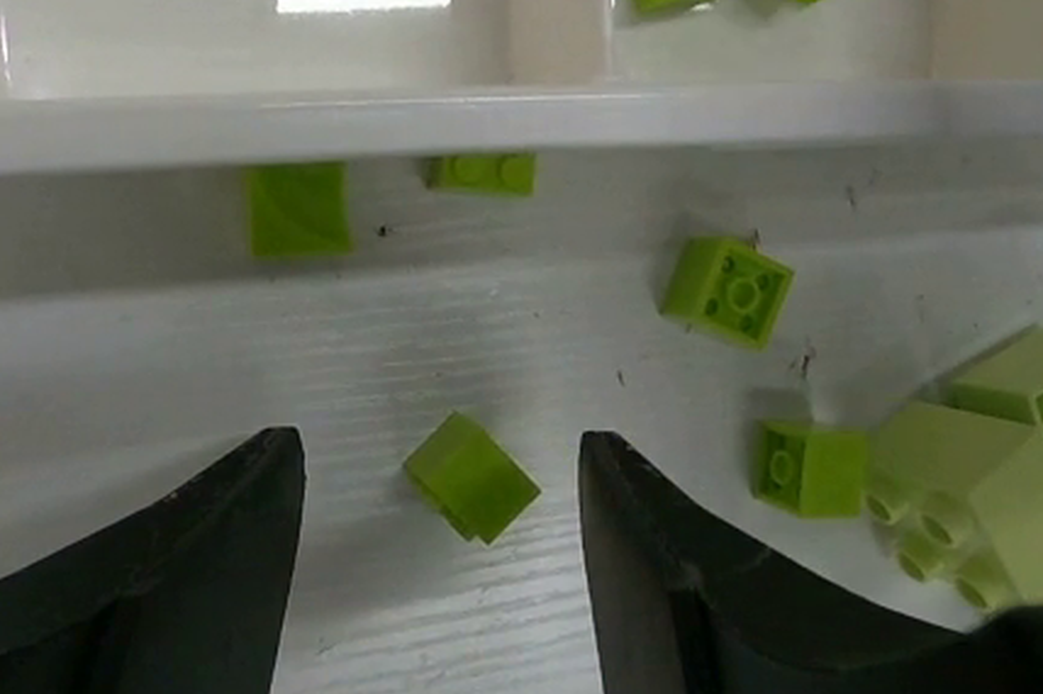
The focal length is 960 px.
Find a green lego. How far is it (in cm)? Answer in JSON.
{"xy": [461, 468], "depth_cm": 15.4}
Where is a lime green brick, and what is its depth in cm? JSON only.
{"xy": [812, 468], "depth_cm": 17.4}
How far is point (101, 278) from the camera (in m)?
0.149
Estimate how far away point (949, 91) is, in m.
0.117
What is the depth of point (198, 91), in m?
0.147
